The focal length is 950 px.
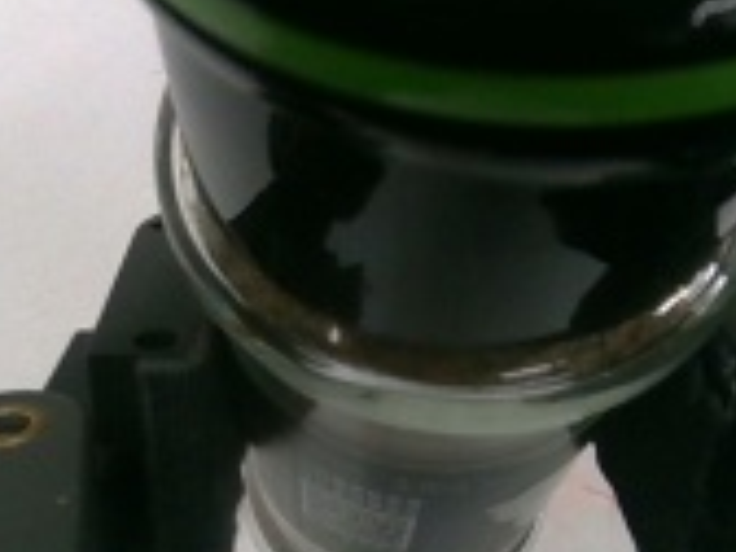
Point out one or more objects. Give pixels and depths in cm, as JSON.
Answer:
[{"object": "small dark bottle", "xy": [453, 216], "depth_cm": 5.9}]

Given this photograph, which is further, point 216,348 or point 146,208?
point 146,208

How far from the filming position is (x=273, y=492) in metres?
0.112

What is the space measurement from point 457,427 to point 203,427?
0.022 m

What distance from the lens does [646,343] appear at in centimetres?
7.6

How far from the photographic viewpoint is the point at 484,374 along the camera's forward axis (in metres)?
0.074

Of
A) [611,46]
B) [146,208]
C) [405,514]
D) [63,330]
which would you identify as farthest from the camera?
[146,208]

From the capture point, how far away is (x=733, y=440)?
8.4 cm

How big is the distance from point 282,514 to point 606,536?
12.2cm

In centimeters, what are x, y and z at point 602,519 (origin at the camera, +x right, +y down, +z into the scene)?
(5.4, 5.6, 21.5)

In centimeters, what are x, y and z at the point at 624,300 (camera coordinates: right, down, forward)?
(1.9, 0.2, 7.1)

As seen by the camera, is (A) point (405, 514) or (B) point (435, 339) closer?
(B) point (435, 339)

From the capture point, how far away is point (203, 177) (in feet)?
0.241

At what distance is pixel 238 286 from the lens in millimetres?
77

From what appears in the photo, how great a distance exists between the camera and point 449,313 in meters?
0.070

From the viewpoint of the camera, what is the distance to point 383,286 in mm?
68

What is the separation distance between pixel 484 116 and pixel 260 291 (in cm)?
3.2

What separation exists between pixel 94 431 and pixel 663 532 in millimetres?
57
